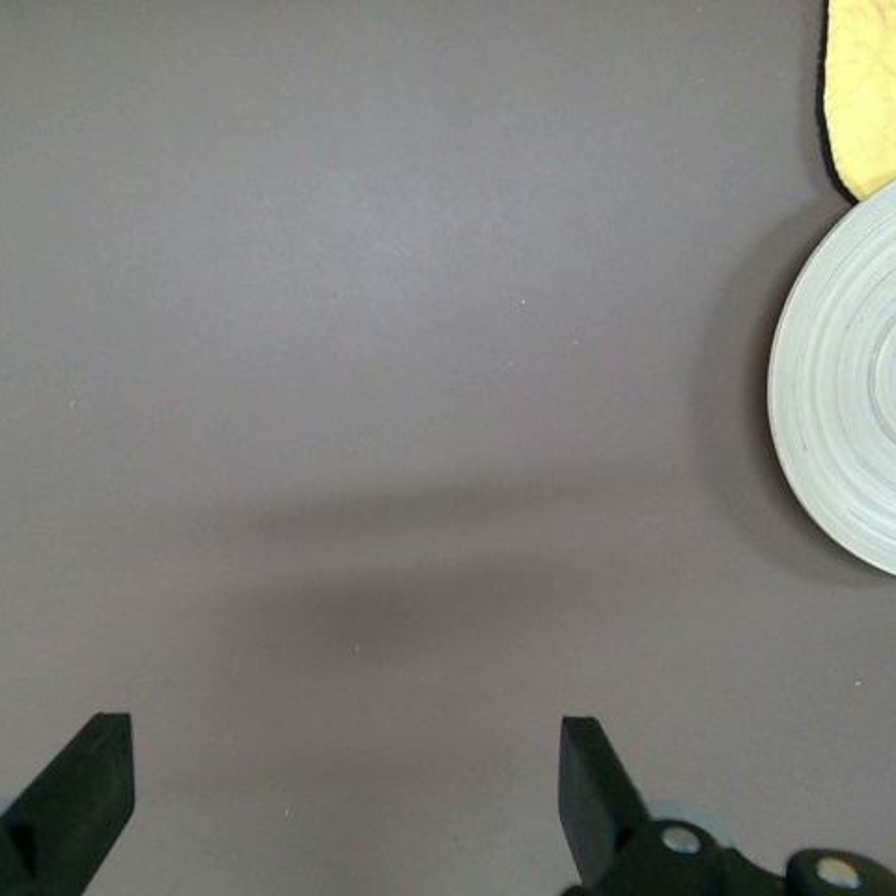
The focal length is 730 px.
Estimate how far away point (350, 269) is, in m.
0.508
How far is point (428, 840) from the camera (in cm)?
58.1
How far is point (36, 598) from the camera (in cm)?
54.9
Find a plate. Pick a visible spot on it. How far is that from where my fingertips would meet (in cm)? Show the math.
Where the fingertips would meet: pixel (350, 729), depth ≈ 16.4 cm
Plate: pixel (878, 378), depth ≈ 50.7 cm
Forward = object depth - fingertip depth = 50.7 - 16.4 = 34.3 cm
Right of the fingertips ≈ 35.1 cm
Down from the fingertips ≈ -11.8 cm
Straight-line distance = √(forward² + right² + down²) = √(34.3² + 35.1² + (-11.8)²) = 50.5 cm
